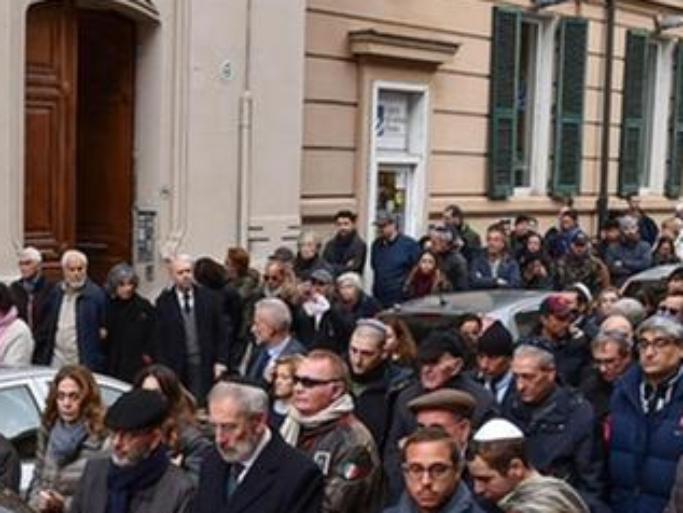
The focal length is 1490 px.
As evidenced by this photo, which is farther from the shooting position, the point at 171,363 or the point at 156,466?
the point at 171,363

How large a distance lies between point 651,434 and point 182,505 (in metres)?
2.56

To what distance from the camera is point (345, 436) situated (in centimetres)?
640

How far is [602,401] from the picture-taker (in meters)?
8.29

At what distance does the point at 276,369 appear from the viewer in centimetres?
830

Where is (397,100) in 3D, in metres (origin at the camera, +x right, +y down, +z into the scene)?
(0.75, -2.10, 20.13)

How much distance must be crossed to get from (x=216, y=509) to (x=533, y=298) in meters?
7.22

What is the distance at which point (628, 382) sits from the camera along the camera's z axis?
25.0 ft

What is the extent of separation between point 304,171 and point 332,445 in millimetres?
11905

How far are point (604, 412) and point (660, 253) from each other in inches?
490

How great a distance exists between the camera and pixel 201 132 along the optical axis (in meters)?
15.7

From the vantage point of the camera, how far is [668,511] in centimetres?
654

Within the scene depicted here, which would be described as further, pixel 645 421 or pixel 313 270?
pixel 313 270

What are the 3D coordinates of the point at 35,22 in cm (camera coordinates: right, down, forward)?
(-300, -229, 1459)

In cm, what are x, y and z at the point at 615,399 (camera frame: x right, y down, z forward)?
(139, 73, 759)

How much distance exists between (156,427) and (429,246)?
1045cm

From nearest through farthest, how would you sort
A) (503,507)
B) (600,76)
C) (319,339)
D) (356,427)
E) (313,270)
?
(503,507), (356,427), (319,339), (313,270), (600,76)

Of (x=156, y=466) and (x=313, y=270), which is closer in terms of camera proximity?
(x=156, y=466)

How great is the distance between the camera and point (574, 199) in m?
24.2

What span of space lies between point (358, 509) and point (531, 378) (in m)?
1.50

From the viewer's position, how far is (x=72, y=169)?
49.9 ft

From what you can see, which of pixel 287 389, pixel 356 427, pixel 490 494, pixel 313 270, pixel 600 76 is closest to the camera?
pixel 490 494

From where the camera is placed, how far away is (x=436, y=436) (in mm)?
5059
